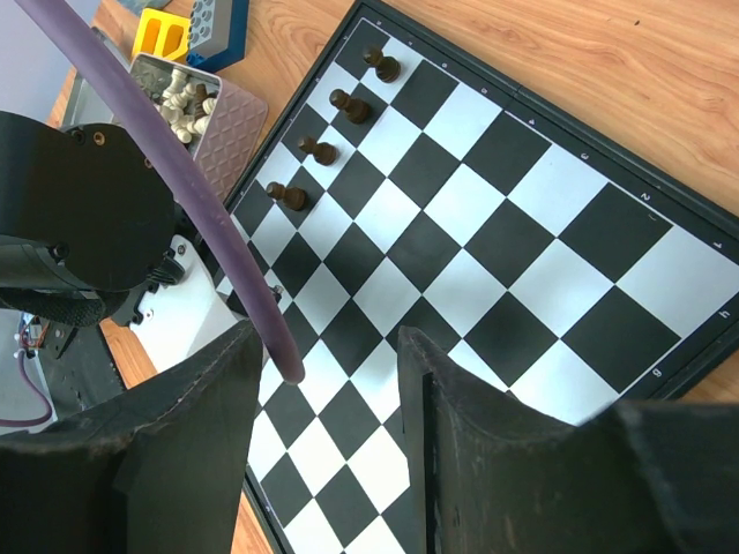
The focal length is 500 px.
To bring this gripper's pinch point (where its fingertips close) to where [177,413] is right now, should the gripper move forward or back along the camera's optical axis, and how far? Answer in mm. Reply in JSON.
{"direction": "back", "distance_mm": 69}

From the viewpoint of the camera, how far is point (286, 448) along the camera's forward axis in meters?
0.33

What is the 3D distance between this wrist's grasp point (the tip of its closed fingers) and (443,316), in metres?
0.14

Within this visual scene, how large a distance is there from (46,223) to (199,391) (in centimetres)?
8.6

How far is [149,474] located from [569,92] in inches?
11.25

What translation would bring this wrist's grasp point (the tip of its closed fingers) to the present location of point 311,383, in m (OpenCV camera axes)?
(-0.026, 0.053, 0.177)

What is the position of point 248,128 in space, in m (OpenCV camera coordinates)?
(-0.104, -0.127, 0.418)

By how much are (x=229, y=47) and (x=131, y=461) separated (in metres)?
0.46

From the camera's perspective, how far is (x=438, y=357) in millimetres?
112

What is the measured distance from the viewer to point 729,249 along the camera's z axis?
210 mm

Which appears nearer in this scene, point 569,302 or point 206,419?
point 206,419

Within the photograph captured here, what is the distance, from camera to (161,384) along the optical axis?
0.09m

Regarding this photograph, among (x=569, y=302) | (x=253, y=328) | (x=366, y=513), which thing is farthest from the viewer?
(x=366, y=513)

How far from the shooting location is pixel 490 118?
28.1cm

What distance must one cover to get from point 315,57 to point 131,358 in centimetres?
34.2

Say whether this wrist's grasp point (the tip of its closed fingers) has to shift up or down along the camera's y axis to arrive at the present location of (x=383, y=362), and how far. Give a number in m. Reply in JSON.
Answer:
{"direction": "down", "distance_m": 0.034}

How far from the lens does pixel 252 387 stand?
136 millimetres

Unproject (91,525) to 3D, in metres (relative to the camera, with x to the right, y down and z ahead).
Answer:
(-0.032, 0.029, 0.056)

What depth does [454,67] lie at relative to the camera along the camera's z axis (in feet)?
0.98

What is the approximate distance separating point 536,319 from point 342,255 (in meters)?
0.13

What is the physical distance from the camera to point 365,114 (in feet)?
1.09

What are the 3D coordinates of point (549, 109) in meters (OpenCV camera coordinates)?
(0.093, -0.087, 0.260)

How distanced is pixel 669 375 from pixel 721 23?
0.558 ft

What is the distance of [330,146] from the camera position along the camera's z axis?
0.34 meters

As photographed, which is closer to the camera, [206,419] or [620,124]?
[206,419]

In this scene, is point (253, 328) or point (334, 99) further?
point (334, 99)

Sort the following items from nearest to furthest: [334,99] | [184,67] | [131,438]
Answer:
[131,438]
[334,99]
[184,67]
